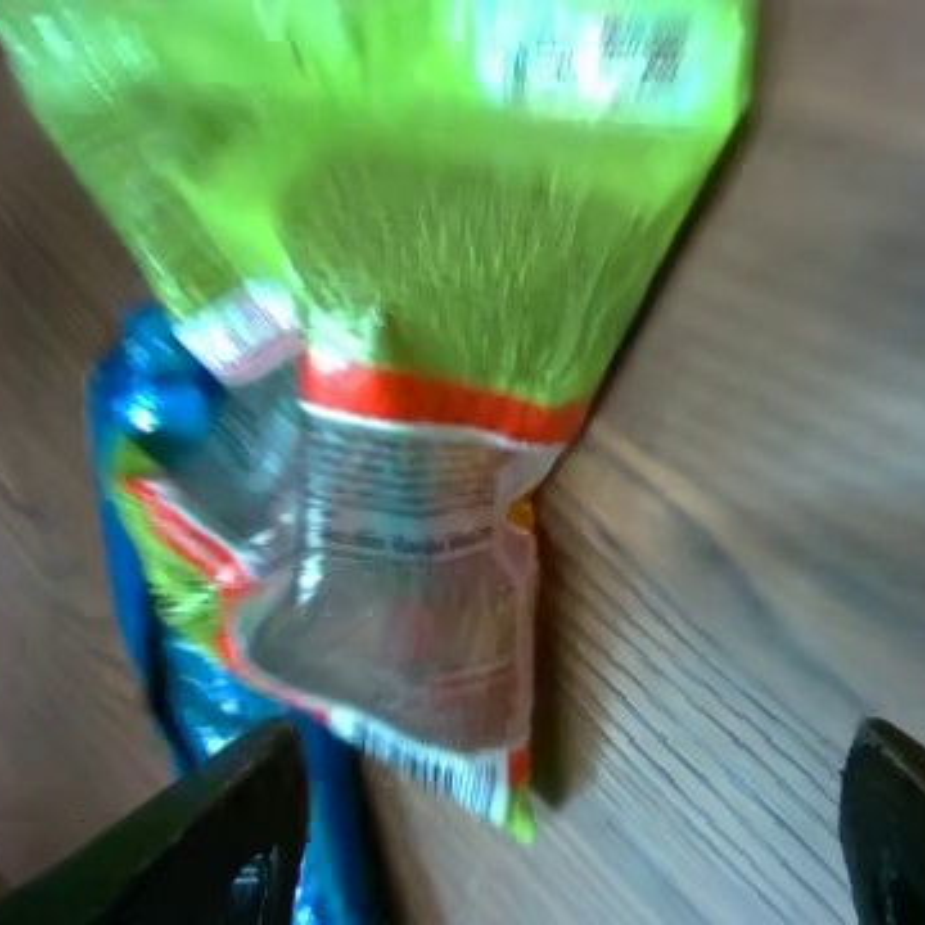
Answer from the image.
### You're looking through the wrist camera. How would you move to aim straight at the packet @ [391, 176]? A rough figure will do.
Left by 3 centimeters, up by 6 centimeters

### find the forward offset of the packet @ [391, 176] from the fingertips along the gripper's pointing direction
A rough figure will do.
8 centimeters

